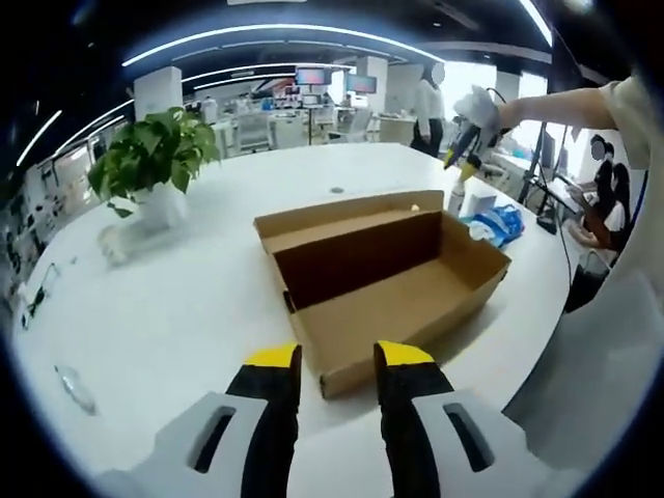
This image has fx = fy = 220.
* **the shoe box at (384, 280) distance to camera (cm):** 33.3
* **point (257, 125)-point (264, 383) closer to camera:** point (264, 383)
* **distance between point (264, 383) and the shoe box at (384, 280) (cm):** 28.1
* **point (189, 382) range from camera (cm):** 18.1
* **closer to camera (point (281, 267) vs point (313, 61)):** point (281, 267)
